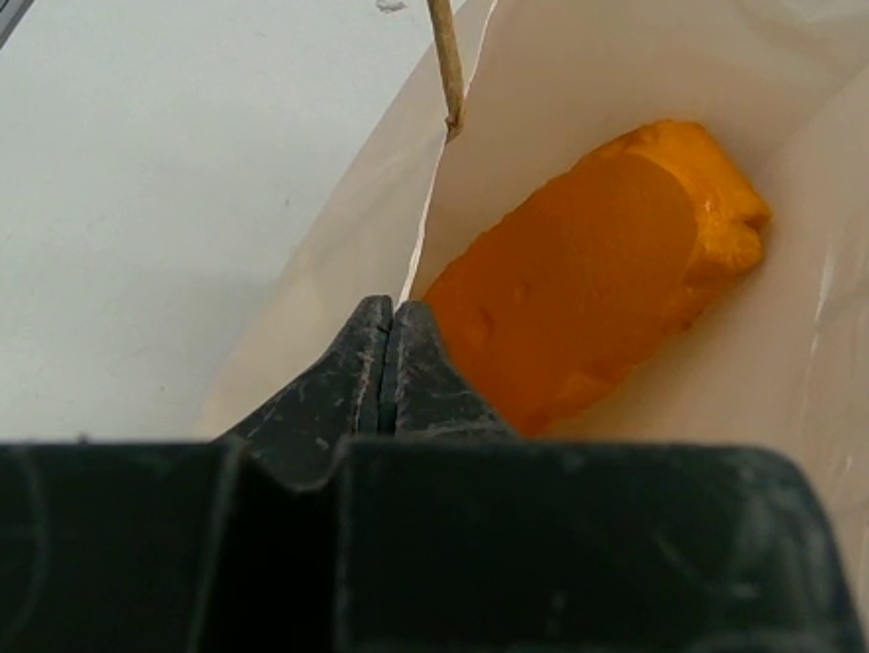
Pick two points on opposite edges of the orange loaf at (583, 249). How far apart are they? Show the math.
Real size: about 8.0 cm
Edge pixels: (537, 192), (661, 347)
Size in pixels = sqrt((661 - 537)^2 + (347 - 192)^2) = 198 px
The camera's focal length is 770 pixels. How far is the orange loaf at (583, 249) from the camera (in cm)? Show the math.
Distance from the camera = focal length * real size / size in pixels = 770 * 8.0 / 198 = 31.1 cm
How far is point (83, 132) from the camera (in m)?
0.525
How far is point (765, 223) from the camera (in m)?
0.283
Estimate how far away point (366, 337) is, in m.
0.120
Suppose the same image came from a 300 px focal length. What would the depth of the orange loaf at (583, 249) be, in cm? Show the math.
Distance from the camera = focal length * real size / size in pixels = 300 * 8.0 / 198 = 12.1 cm
